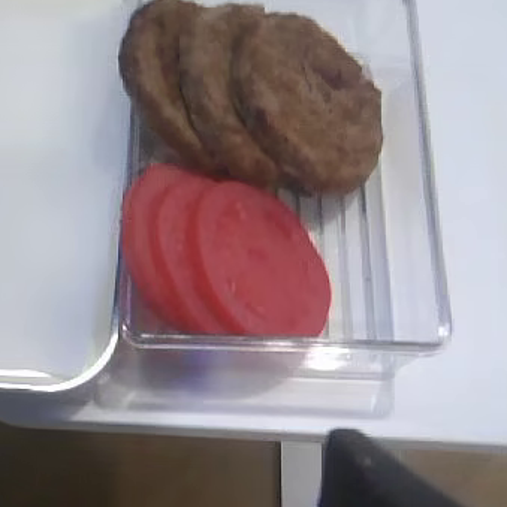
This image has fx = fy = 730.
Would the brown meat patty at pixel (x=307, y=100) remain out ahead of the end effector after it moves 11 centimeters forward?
Yes.
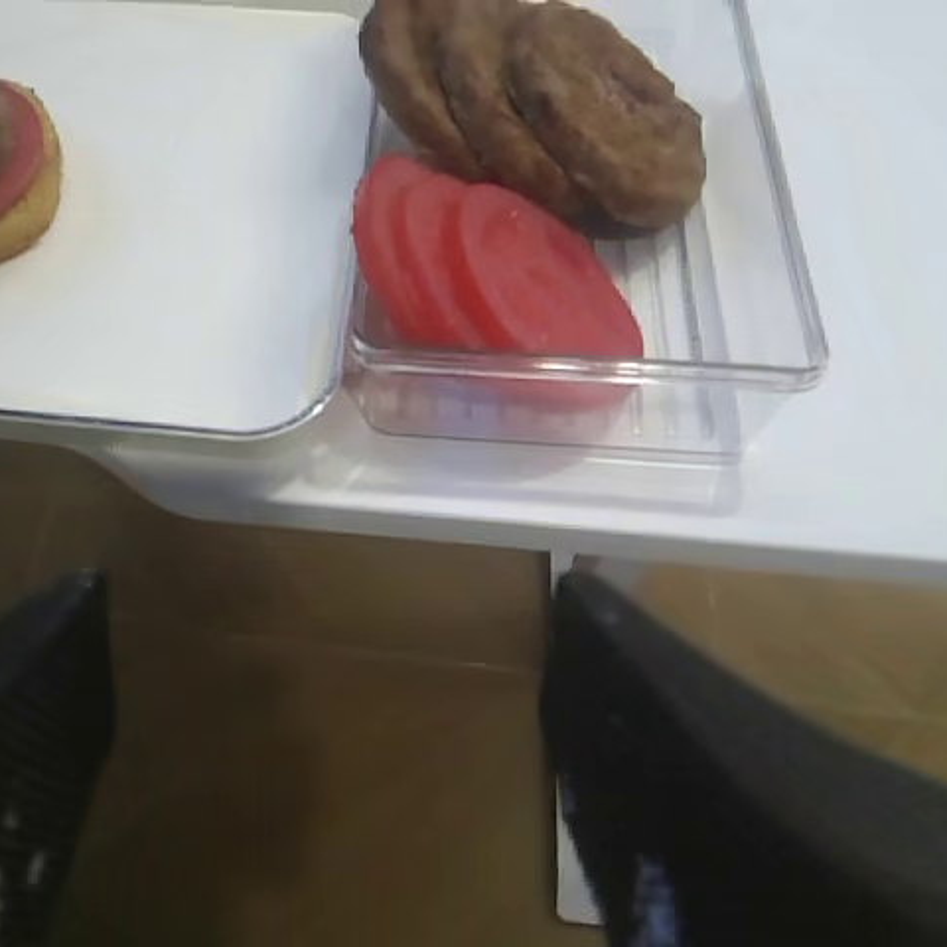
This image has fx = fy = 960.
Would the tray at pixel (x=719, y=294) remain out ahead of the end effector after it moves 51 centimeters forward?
No.
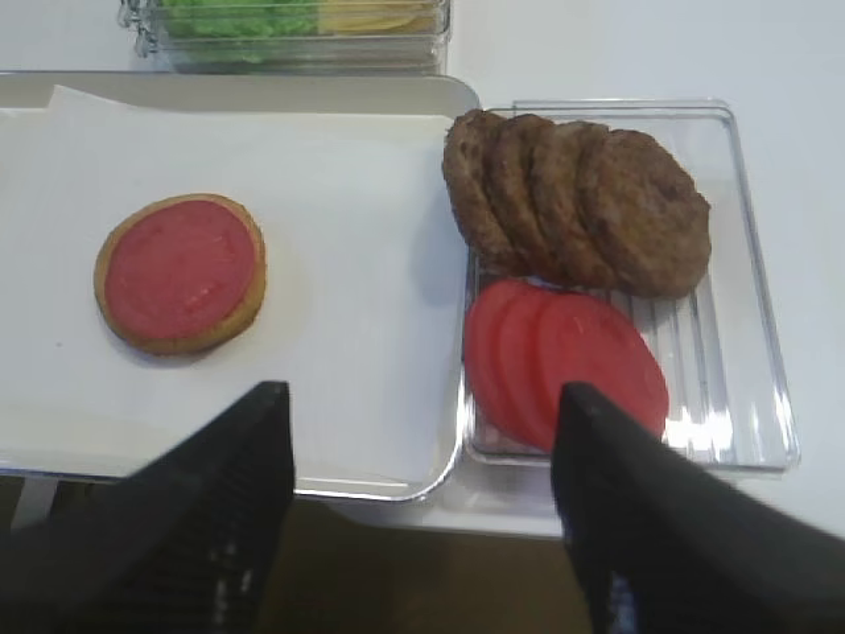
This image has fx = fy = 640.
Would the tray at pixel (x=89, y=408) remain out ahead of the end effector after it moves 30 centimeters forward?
No.
